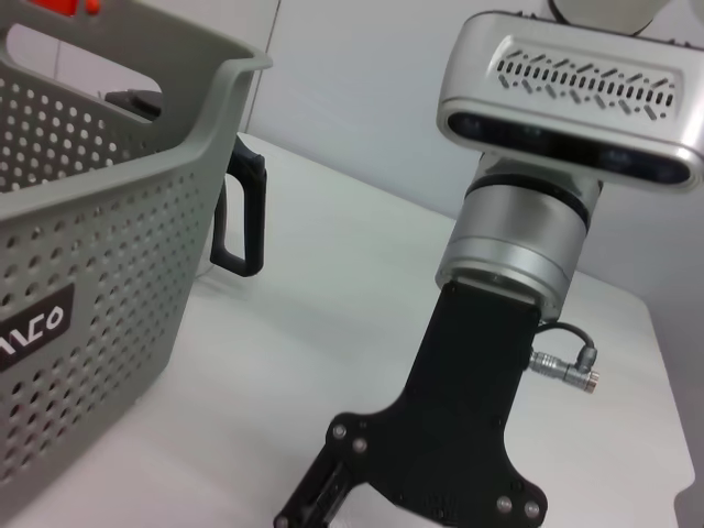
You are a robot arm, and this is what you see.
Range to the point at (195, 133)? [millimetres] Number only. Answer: 291
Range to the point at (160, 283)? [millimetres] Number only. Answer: 323
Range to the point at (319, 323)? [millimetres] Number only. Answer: 522
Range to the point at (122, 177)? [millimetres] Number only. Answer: 234
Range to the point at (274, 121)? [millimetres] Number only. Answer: 944
